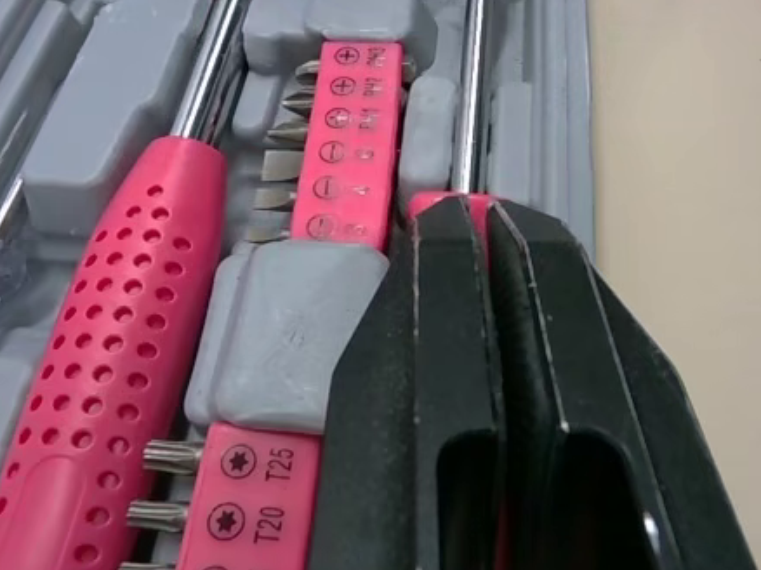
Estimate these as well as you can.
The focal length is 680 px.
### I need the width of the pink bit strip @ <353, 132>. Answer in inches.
0.6 inches

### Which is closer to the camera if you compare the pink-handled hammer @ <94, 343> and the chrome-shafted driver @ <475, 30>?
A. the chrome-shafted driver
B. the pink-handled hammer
B

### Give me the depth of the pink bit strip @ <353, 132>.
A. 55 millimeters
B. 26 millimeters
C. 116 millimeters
C

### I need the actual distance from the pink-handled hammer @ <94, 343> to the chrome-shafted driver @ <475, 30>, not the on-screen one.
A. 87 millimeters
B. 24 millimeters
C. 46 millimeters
A

